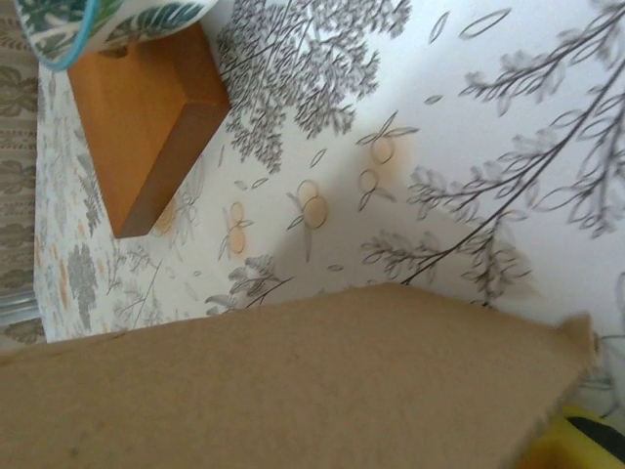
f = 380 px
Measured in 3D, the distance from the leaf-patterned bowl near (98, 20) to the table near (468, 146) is 82 millimetres.
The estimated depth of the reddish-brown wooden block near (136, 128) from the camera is 164 millimetres.
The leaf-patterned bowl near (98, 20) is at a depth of 79 millimetres.
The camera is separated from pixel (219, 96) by 138 millimetres.
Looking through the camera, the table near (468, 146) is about 79 millimetres away.
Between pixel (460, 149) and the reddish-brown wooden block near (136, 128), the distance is 140 millimetres.
